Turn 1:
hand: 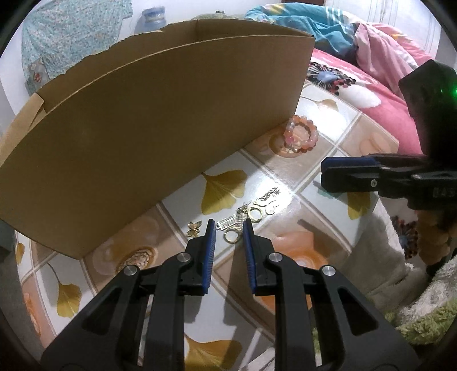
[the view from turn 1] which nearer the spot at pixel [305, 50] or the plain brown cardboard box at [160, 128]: the plain brown cardboard box at [160, 128]
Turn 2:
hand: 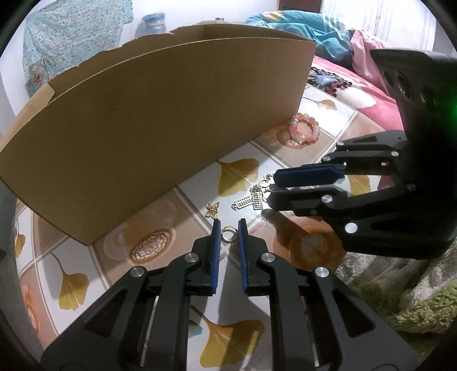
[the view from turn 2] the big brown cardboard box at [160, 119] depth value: 92 millimetres
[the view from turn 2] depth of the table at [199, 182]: 154 millimetres
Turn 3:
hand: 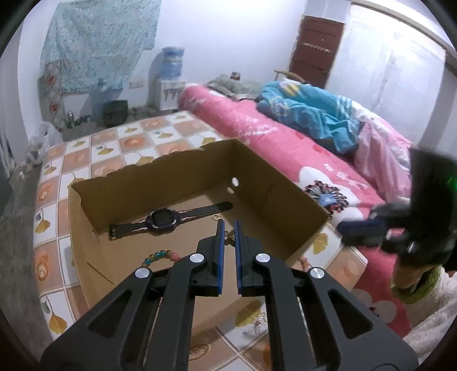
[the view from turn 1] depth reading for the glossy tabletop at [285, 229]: 131 millimetres
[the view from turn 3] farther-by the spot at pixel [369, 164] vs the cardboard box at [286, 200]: 231 millimetres
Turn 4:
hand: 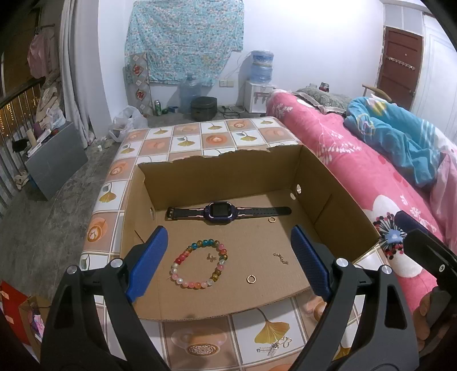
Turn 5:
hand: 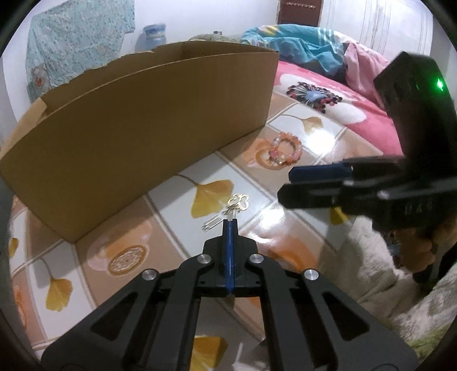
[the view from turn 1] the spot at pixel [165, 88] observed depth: 74 millimetres
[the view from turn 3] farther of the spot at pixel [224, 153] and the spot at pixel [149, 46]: the spot at pixel [149, 46]
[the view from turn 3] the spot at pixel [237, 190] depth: 359 millimetres
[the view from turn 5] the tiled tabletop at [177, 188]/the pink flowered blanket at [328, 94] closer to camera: the tiled tabletop
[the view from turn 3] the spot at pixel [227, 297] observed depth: 212 millimetres
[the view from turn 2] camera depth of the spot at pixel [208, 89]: 101 millimetres
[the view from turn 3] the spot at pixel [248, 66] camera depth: 2148 millimetres
